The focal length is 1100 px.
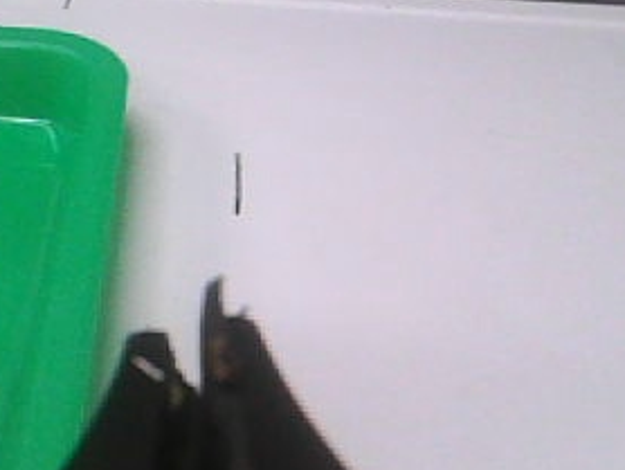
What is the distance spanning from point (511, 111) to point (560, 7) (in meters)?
0.11

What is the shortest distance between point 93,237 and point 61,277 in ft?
0.07

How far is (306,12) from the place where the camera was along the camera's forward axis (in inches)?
20.24

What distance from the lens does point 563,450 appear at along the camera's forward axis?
0.33m

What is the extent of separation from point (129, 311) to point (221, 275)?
0.04 m

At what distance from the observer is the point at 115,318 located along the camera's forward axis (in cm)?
34.1

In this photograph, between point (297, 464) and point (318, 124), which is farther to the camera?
point (318, 124)

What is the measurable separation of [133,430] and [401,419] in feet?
0.79

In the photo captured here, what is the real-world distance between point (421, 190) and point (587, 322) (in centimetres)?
7.8

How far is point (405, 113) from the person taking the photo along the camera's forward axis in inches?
17.90

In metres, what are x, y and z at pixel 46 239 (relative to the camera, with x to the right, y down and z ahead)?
(-0.088, 0.002, 0.361)

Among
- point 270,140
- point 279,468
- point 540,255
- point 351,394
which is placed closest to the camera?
point 279,468

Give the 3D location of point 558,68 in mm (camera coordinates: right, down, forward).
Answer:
(107, -73, 496)

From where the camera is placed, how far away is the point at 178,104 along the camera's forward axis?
44.0 centimetres

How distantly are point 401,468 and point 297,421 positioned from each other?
0.737ft

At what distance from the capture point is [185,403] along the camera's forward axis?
0.315 ft

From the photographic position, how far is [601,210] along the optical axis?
416 millimetres

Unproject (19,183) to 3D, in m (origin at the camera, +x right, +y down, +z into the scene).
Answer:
(-0.104, -0.018, 0.385)

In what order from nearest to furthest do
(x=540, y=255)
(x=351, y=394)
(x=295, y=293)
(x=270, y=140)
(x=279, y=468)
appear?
1. (x=279, y=468)
2. (x=351, y=394)
3. (x=295, y=293)
4. (x=540, y=255)
5. (x=270, y=140)

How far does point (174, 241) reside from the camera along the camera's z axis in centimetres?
37.4

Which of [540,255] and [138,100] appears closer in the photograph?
[540,255]

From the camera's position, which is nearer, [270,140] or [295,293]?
[295,293]

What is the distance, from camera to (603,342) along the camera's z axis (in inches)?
14.22
